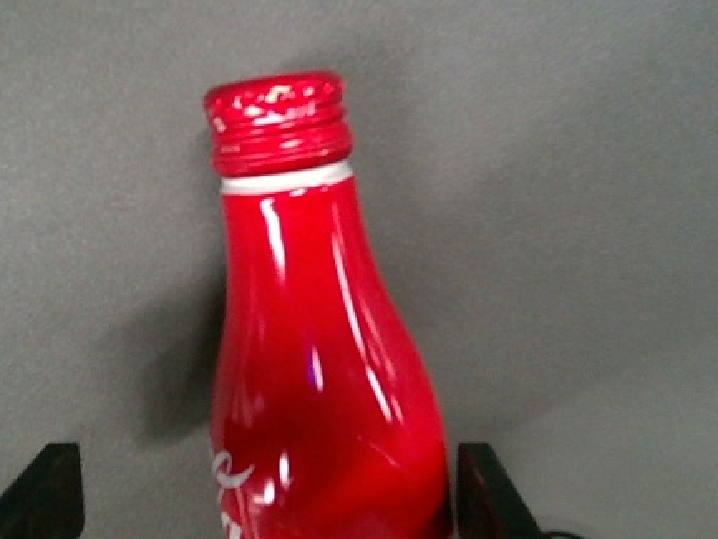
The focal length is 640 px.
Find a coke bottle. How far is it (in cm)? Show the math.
Pixel: (325, 425)
Endpoints: (219, 364), (414, 348)
Size in pixels = sqrt((414 - 219)^2 + (364 - 348)^2) = 196 px
Actual size: about 4.1 cm
Distance from the camera = focal length * actual size / size in pixels = 640 * 4.1 / 196 = 13.4 cm
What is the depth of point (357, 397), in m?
0.125
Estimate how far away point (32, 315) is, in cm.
15.6
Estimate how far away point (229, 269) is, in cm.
13.4
